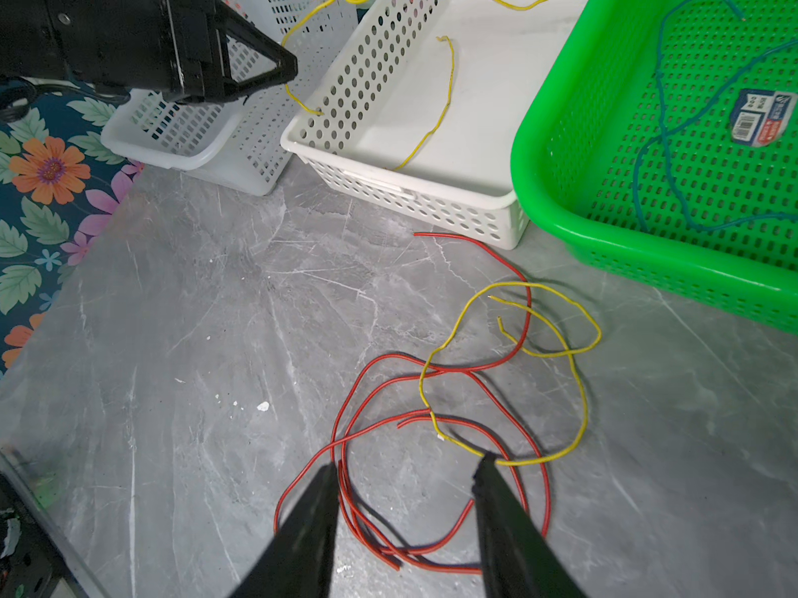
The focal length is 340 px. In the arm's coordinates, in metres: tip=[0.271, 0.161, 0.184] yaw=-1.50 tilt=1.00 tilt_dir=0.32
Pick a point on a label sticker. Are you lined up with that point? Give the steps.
Label sticker: pixel (757, 119)
Spot straight below the gripper: (484, 484)
Gap right in the picture ≈ 0.238 m
Gap up in the picture ≈ 0.236 m
Picture right, in the arm's axes = (cos(yaw), sin(yaw)) = (cos(-1.50), sin(-1.50)) = (0.071, -0.997)
Picture up, in the arm's axes = (-sin(yaw), cos(yaw)) = (0.997, 0.071)
Move = gap right * picture right + gap up * picture up = 0.238 * (0.071, -0.997) + 0.236 * (0.997, 0.071) = (0.252, -0.221) m
Goal = tip + move = (0.271, 0.161) + (0.252, -0.221) = (0.523, -0.060) m
Length of the move = sqrt(0.252^2 + (-0.221)^2) = 0.335 m
Lined up (within 0.02 m)? 0.335 >= 0.02, so no
